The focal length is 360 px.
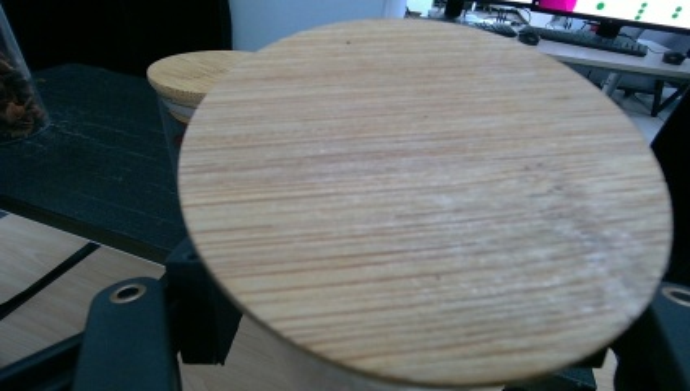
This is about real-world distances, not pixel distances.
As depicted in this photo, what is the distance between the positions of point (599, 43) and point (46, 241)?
1664mm

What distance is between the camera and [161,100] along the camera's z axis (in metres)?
0.130

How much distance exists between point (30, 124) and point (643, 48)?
1.716 m

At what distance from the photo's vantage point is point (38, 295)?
0.357 metres

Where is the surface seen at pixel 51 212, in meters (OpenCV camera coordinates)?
(-0.147, 0.008, 0.176)

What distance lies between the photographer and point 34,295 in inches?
14.05

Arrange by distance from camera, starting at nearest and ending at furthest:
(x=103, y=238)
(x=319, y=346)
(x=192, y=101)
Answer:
(x=319, y=346) < (x=192, y=101) < (x=103, y=238)

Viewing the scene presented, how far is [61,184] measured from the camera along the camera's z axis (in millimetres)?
192

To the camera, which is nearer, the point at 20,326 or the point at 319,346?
the point at 319,346

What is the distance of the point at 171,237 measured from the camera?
0.552ft

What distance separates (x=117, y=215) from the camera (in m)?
0.176

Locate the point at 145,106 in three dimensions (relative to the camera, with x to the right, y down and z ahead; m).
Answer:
(-0.158, -0.071, 0.281)

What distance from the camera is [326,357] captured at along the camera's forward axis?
0.049m

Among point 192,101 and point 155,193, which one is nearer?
point 192,101

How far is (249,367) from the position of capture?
337mm

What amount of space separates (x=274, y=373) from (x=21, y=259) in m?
0.312

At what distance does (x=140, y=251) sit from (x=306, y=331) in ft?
0.497

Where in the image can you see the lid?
(423,196)
